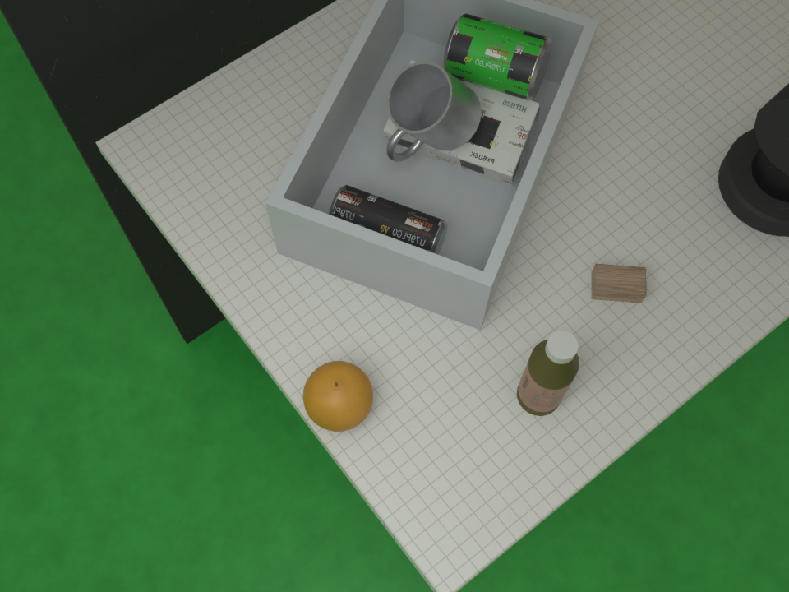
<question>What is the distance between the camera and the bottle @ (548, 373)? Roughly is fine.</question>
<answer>~917 mm</answer>
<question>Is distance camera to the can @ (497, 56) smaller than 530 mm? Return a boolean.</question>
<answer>false</answer>
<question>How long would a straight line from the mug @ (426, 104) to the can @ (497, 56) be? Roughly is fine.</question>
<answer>~106 mm</answer>
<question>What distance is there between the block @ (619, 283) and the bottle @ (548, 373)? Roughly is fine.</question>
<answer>~203 mm</answer>
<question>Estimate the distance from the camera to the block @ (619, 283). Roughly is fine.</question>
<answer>~1064 mm</answer>
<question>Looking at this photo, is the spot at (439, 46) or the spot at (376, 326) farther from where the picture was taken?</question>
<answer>the spot at (439, 46)</answer>
